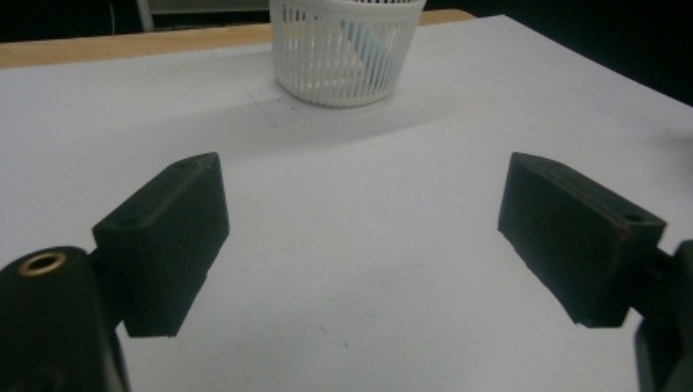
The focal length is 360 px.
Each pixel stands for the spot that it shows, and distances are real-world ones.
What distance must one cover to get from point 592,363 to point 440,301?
0.289 feet

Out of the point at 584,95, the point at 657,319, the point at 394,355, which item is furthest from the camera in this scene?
the point at 584,95

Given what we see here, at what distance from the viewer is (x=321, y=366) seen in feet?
0.558

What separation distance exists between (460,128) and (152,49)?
1.138 ft

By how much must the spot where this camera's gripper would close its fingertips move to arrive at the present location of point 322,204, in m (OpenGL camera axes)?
(-0.021, -0.011, -0.138)

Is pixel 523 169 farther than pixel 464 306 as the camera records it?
No

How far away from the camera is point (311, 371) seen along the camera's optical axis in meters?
0.168

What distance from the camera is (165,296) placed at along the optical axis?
0.070 metres

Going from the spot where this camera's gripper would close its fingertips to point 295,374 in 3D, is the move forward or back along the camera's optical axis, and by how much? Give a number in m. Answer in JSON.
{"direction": "forward", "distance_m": 0.058}

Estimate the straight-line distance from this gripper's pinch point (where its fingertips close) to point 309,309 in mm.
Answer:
107

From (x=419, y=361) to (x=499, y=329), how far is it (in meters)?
0.054

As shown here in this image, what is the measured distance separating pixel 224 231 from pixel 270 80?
0.286 metres

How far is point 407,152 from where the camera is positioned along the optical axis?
305 mm

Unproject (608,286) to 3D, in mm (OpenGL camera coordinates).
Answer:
(52, -18, -70)

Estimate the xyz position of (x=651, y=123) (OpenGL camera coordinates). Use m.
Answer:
(0.377, 0.091, -0.436)

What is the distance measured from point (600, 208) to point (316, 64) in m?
0.266

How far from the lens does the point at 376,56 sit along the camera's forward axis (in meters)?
0.304

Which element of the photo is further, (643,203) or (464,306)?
(643,203)

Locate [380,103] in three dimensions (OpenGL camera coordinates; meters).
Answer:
(0.033, 0.093, -0.356)

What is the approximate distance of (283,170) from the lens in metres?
0.263

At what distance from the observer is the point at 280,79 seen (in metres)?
0.335

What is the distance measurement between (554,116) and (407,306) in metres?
0.325

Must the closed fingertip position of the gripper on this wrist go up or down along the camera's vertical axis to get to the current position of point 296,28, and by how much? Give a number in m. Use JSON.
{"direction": "up", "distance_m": 0.130}

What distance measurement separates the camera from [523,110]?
400 millimetres

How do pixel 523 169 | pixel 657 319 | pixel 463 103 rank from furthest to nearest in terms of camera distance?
pixel 463 103
pixel 523 169
pixel 657 319

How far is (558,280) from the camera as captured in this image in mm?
82
